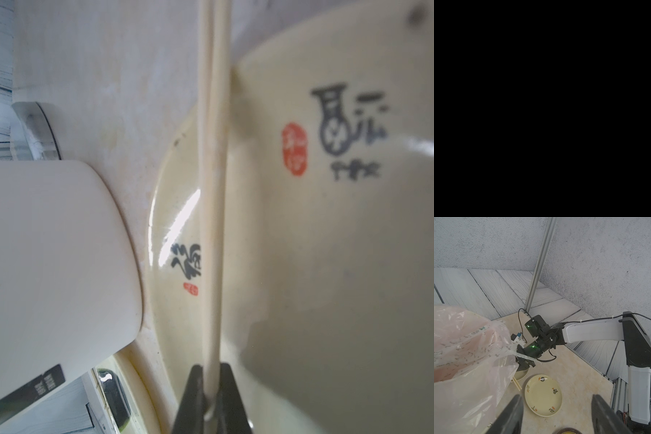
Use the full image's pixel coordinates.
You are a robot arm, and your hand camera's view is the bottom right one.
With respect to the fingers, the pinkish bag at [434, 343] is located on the left.
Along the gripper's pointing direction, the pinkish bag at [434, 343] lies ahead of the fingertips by 16.7 centimeters.
